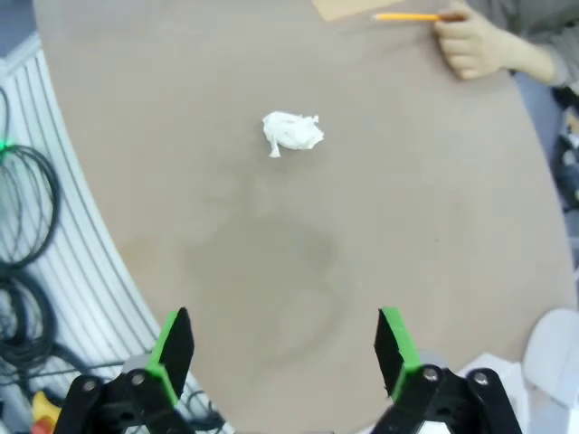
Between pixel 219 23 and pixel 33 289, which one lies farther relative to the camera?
pixel 33 289

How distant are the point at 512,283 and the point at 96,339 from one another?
679 mm

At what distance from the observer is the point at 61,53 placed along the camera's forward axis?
0.319 meters

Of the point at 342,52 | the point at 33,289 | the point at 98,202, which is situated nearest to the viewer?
the point at 98,202

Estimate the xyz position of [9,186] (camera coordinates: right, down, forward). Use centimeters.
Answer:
(-51.7, -6.9, 44.3)

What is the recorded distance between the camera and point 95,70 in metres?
0.328

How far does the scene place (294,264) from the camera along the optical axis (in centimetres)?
36.7

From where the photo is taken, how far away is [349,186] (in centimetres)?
36.9

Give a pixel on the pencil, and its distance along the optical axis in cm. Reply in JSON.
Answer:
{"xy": [406, 16], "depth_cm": 34.9}

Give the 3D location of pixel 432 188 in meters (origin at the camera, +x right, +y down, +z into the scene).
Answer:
(0.176, -0.044, 0.381)

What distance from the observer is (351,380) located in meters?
0.383

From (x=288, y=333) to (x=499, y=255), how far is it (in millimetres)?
310

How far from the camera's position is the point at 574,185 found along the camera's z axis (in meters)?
1.303

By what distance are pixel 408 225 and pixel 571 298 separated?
393 mm

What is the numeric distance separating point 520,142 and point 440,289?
0.254 metres

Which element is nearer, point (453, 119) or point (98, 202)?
point (98, 202)

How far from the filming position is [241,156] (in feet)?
1.163

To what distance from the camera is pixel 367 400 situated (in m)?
0.388
